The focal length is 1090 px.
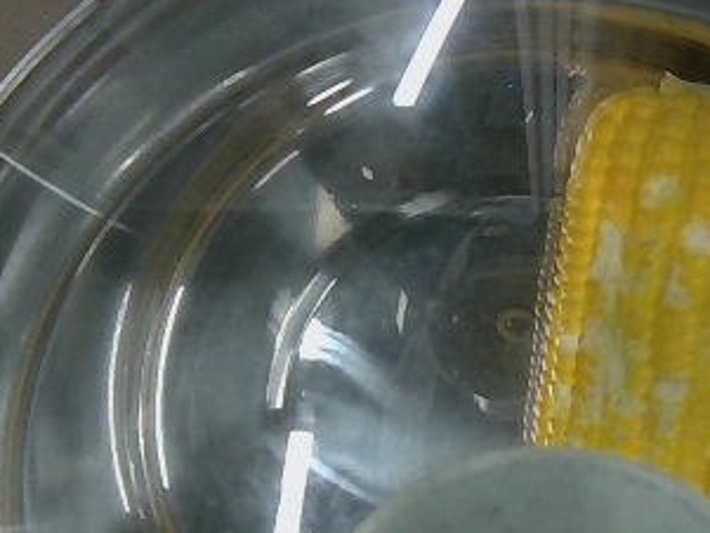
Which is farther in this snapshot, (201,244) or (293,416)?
(293,416)

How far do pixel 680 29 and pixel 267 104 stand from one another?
8.5cm

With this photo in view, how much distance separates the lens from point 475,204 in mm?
278

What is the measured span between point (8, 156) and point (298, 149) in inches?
2.88

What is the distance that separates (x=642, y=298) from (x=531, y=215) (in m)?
0.063

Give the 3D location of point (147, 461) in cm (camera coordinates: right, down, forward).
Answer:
(-5.0, 4.8, 27.0)

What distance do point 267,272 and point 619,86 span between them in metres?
0.099

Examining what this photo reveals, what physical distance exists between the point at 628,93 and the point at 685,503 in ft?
0.329

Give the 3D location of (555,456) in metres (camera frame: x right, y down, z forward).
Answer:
(0.030, 0.029, 0.162)

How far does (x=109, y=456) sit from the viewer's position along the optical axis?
25.9cm

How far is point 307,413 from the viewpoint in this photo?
292 millimetres

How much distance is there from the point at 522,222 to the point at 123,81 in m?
0.115

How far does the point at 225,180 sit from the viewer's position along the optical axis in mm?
250

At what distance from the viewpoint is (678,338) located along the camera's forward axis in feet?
0.717

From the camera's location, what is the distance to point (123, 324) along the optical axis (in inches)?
9.99

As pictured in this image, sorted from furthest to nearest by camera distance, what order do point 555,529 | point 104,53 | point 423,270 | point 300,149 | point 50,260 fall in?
1. point 423,270
2. point 300,149
3. point 50,260
4. point 104,53
5. point 555,529

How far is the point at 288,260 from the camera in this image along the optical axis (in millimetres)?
280

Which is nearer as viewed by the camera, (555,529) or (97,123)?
(555,529)

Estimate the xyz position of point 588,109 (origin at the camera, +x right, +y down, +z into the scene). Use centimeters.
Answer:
(5.2, -3.5, 24.2)

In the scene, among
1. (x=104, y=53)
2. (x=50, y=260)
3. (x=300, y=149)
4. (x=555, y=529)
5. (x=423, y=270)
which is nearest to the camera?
(x=555, y=529)

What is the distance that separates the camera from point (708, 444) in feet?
0.732

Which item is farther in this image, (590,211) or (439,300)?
(439,300)

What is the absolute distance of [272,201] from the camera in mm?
267
